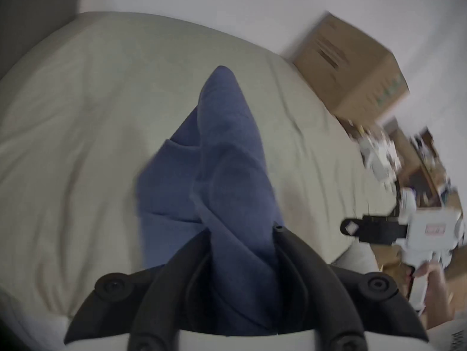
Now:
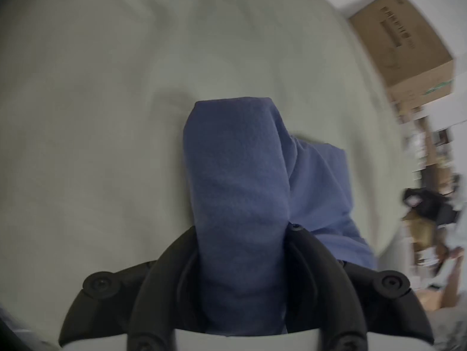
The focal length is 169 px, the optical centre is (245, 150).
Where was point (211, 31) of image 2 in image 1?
[104, 109]
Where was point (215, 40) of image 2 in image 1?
[104, 114]
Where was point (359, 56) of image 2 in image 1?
[280, 92]
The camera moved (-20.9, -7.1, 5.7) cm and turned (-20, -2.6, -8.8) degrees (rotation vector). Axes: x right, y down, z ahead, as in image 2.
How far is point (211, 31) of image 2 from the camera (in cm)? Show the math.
Match in image 1: (104, 109)
Lens distortion: too large to triangulate
Estimated depth: about 15.7 cm
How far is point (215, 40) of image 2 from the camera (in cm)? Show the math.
Match in image 1: (104, 114)
Lens distortion: too large to triangulate
Estimated depth: about 15.7 cm
